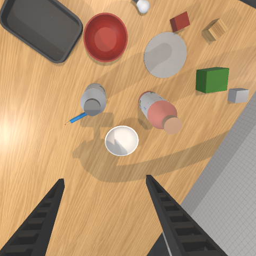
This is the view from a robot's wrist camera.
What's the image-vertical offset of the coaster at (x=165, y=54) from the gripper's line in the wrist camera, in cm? Up: 11.3 cm
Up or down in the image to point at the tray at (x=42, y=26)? Up
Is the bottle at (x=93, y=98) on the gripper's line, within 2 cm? No
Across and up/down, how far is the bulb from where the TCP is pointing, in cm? Right: 8.2 cm, then up: 20.3 cm
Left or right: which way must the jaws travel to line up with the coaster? Right
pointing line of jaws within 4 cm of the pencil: No
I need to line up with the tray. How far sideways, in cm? Left: 12.7 cm
